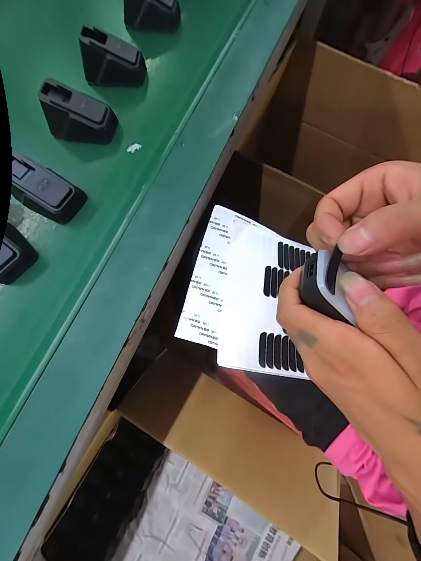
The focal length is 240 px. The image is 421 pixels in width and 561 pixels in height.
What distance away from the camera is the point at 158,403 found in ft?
1.676

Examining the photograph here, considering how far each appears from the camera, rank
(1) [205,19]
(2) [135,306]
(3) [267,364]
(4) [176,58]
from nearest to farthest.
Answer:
(2) [135,306] → (3) [267,364] → (4) [176,58] → (1) [205,19]

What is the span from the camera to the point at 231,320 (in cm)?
27.1

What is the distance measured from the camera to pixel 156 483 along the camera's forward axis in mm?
555

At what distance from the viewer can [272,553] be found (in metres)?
0.517

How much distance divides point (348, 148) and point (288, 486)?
0.870 metres

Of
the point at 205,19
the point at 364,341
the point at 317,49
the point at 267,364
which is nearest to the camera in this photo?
the point at 364,341

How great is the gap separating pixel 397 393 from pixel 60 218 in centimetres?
30.1

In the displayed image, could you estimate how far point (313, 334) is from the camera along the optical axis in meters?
0.139

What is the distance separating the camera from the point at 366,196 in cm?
16.1

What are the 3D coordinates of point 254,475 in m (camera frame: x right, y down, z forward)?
(0.083, 0.372, 0.449)

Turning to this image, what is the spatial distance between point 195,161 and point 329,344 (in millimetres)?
227

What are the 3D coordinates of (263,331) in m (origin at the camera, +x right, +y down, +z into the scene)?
(0.059, 0.057, 0.264)

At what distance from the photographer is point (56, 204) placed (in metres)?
0.228

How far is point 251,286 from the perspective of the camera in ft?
0.910

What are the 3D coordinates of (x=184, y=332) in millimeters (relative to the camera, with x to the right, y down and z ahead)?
(-30, 60, 272)

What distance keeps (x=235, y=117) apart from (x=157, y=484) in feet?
2.432

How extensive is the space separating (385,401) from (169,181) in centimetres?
25.5

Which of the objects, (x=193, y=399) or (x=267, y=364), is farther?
(x=193, y=399)

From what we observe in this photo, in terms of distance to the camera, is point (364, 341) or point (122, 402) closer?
point (364, 341)

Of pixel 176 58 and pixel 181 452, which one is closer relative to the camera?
pixel 176 58

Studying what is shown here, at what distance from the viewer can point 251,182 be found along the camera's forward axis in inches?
20.37

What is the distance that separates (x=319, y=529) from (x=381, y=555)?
246 mm
